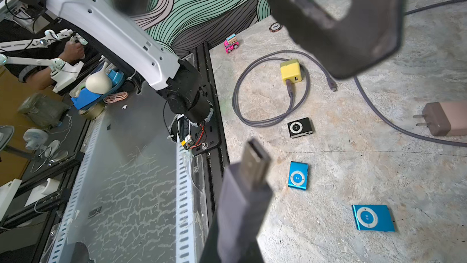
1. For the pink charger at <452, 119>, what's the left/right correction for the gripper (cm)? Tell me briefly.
That's 30.4 centimetres right.
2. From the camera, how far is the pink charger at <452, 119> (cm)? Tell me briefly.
Estimated at 26.0 centimetres.
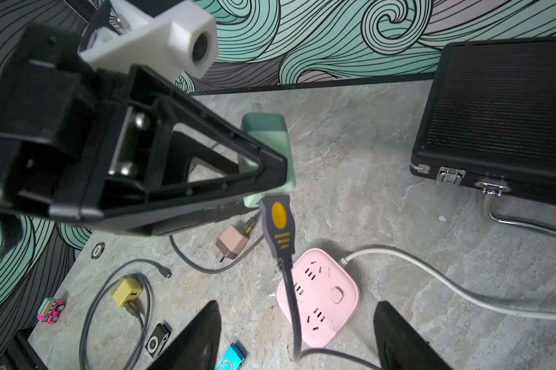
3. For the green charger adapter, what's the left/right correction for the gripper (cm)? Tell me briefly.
That's 1.0 centimetres left.
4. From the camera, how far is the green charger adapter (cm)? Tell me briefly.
Estimated at 12.8 centimetres.
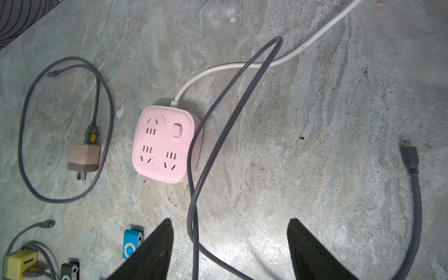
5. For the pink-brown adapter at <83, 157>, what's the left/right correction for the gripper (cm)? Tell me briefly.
That's 25.6 centimetres left.
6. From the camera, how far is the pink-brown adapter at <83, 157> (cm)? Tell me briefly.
Estimated at 27.6 centimetres.
